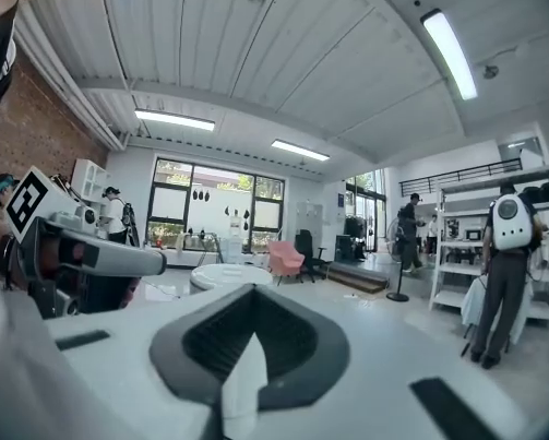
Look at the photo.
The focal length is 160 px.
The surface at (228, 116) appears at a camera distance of 2.33 meters.
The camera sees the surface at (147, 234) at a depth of 3.27 meters.
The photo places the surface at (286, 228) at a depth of 4.53 meters.
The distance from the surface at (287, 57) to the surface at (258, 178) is 3.26 meters.
